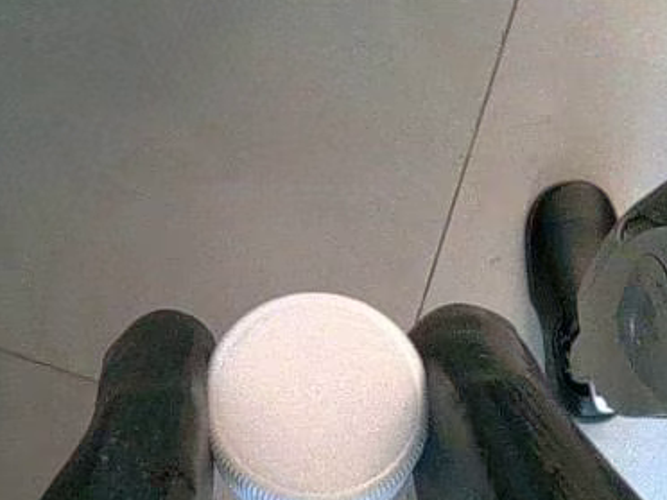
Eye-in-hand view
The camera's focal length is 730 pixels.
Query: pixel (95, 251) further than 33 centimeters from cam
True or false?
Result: True
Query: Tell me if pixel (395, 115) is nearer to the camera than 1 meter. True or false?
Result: True
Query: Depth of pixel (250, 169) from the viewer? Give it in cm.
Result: Estimated at 62.7 centimeters.
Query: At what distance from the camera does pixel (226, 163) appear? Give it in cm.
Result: It's roughly 63.0 centimeters from the lens.
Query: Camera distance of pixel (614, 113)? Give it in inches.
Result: About 23.3 inches from the camera.
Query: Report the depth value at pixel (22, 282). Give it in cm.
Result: About 67.2 centimeters.
